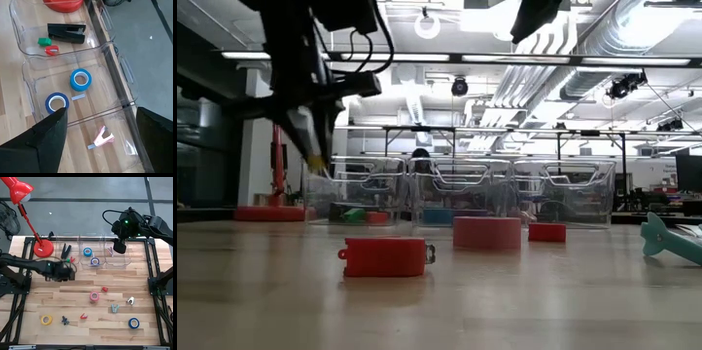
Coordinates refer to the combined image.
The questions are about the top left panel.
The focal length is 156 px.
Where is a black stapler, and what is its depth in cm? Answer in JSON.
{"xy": [66, 31], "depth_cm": 48.3}
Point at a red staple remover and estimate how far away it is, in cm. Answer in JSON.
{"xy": [51, 49], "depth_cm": 46.9}
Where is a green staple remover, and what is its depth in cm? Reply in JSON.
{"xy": [44, 41], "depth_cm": 46.4}
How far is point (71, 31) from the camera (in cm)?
49.7
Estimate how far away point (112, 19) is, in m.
1.74
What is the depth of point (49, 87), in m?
0.45
